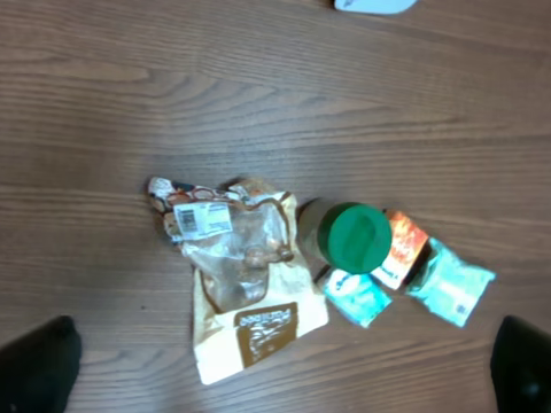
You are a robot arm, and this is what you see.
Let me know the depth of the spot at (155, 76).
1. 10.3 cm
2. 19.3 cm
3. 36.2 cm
3. 36.2 cm
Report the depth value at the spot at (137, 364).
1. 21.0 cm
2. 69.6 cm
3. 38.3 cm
3. 38.3 cm
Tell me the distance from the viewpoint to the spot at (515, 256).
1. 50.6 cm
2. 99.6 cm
1. 50.6 cm
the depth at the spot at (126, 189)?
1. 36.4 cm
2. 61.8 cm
1. 36.4 cm
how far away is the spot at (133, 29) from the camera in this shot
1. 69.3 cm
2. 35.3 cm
2. 35.3 cm
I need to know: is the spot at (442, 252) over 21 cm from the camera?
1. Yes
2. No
1. Yes
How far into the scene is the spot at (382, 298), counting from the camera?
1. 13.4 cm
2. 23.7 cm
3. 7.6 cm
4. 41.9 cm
4. 41.9 cm
